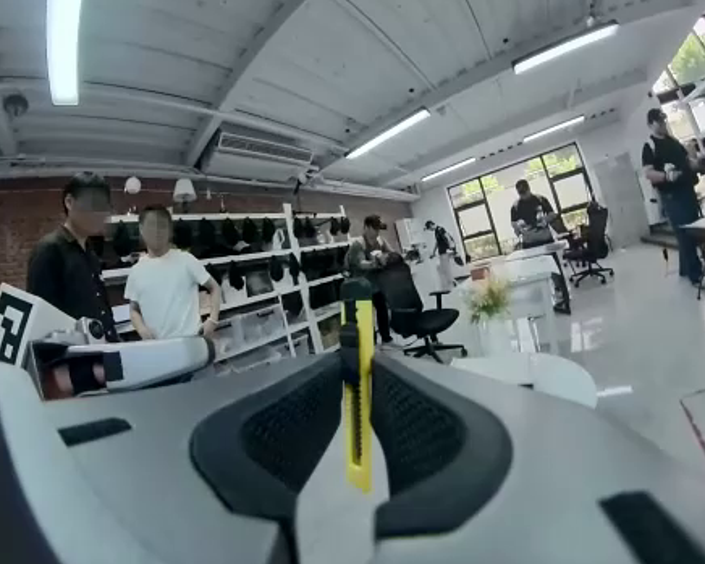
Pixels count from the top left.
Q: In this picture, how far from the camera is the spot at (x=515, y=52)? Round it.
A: 147 cm
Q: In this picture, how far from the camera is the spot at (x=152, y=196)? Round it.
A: 208 cm
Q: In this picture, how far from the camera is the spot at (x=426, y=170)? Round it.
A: 442 cm
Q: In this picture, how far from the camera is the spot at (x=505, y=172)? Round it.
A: 409 cm
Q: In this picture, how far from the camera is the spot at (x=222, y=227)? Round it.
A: 209 cm
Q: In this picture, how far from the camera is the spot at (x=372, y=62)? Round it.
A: 164 cm
